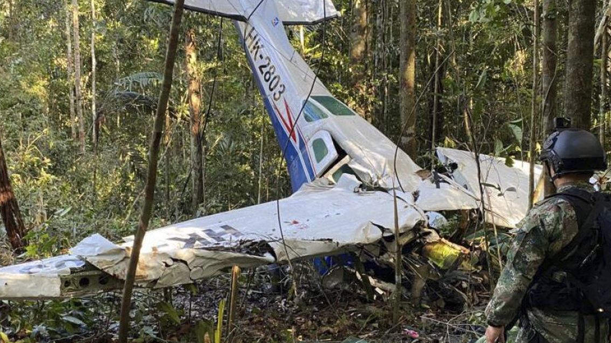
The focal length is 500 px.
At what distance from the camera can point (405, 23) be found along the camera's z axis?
24.4 ft

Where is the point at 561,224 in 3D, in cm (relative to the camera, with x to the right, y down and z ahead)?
(119, 25, 235)

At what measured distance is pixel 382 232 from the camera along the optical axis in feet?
15.3

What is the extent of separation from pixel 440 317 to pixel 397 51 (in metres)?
8.62

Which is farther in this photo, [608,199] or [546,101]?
[546,101]

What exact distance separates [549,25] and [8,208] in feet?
21.0

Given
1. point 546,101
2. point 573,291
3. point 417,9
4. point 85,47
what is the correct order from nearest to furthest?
1. point 573,291
2. point 546,101
3. point 417,9
4. point 85,47

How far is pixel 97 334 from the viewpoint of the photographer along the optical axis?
4140 millimetres

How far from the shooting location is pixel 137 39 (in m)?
15.6

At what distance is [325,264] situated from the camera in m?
5.53

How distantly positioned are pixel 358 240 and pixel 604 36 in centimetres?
427

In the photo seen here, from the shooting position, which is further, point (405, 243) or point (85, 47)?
point (85, 47)

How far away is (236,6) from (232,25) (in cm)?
435

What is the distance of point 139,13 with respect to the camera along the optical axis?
13.2 m

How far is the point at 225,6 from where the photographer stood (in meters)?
8.40

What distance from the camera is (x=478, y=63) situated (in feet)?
37.9

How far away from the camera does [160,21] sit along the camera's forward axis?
36.7ft

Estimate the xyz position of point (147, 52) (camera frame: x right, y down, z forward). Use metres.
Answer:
(-4.79, -3.63, 15.37)

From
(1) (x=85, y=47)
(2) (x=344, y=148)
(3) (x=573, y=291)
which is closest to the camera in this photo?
(3) (x=573, y=291)

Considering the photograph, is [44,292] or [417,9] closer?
[44,292]

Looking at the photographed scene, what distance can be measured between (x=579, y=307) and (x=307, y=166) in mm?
4576

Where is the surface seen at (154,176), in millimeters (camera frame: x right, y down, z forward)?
(-963, 30, 3208)

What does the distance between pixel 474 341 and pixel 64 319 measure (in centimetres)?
330
